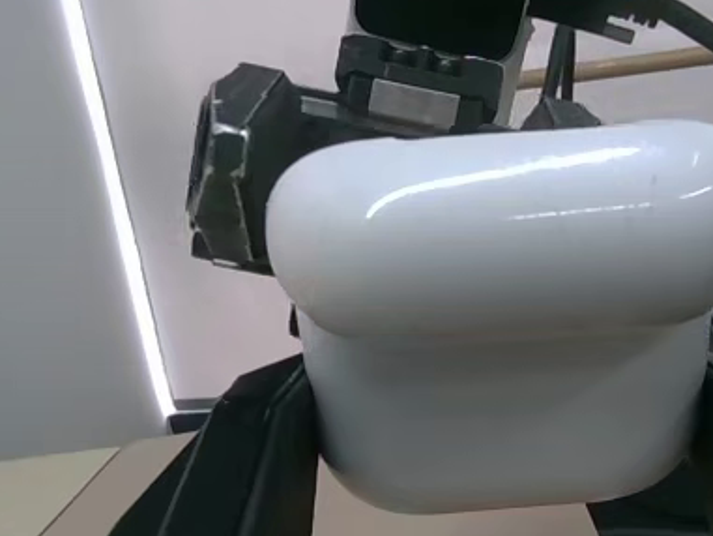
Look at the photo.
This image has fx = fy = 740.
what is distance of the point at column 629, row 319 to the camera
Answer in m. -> about 0.075 meters
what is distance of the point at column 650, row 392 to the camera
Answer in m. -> about 0.084 meters
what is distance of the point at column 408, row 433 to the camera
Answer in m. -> about 0.088 meters
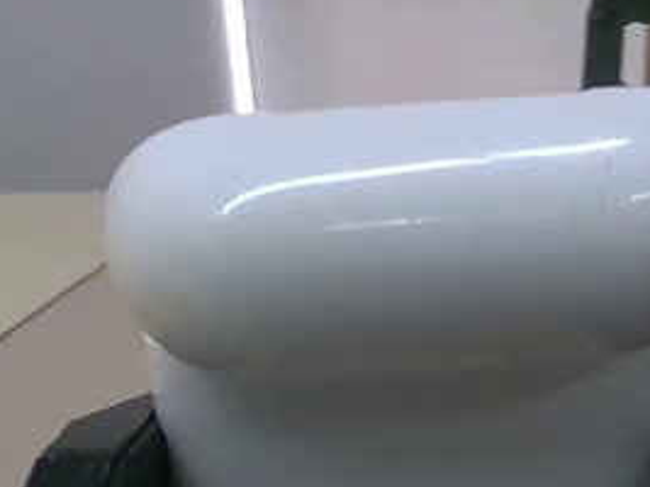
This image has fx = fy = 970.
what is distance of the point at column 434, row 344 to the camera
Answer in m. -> about 0.076 meters
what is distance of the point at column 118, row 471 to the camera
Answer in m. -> about 0.078 meters
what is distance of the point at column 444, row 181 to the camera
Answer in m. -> about 0.075 meters
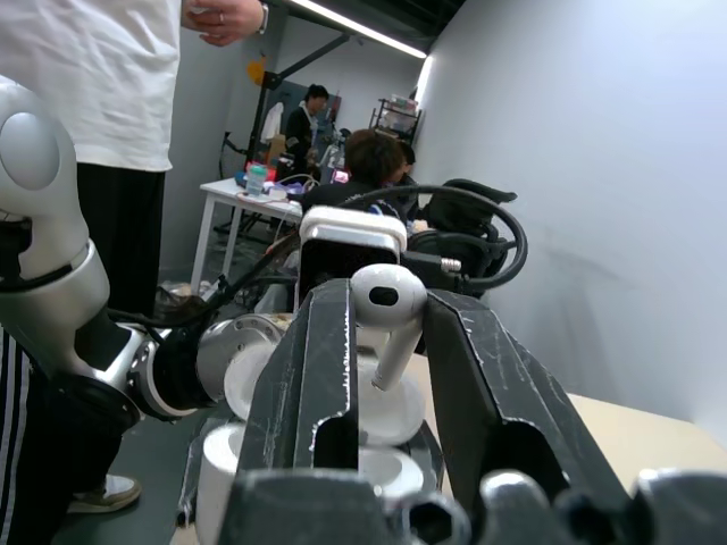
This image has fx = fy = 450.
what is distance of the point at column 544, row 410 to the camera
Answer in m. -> about 0.062 meters
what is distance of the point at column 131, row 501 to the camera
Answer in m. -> about 1.150 meters
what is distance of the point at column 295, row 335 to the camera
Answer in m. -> about 0.073 meters
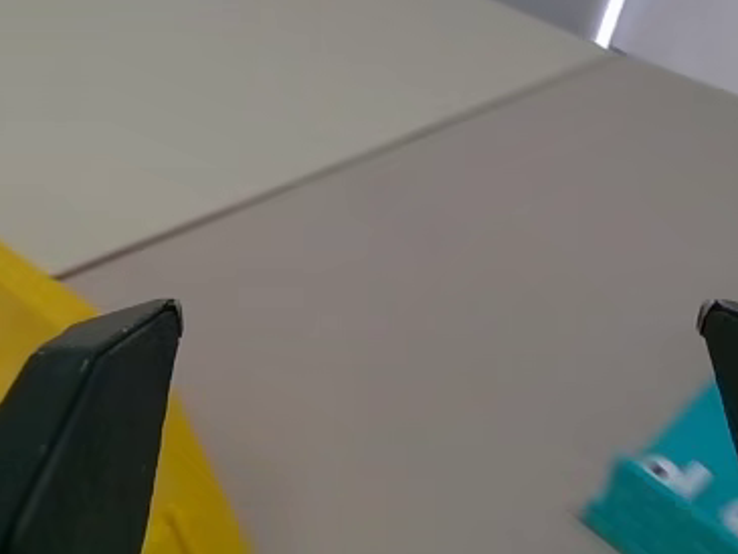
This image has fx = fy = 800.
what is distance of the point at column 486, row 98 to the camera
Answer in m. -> about 0.555 meters
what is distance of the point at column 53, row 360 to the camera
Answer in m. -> about 0.077 meters
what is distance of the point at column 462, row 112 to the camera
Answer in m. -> about 0.525 meters
